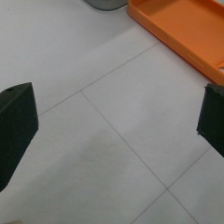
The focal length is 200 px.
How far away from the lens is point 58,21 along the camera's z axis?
19.9 centimetres

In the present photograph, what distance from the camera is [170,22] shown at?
0.202 m

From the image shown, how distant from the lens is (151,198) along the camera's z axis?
0.402 feet

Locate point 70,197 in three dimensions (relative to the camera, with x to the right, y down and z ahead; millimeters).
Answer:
(-25, 51, 120)

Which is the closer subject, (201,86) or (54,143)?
(54,143)

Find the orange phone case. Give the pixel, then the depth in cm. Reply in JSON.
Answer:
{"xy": [218, 44], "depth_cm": 18.9}

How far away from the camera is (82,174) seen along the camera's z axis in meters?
0.127

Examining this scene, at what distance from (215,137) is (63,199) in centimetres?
8.9

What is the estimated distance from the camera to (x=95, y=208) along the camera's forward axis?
11.8 cm

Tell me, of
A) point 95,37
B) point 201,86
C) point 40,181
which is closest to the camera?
point 40,181

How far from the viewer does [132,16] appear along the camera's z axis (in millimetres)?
202

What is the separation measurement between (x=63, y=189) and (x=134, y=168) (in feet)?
0.153

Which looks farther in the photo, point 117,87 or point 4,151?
point 117,87

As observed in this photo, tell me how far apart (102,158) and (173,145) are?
50 mm

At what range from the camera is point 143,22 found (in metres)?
0.195

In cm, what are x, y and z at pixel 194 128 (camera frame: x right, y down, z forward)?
(5.9, 1.2, 14.8)

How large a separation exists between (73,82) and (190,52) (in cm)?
10.1

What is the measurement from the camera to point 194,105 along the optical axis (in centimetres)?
15.9
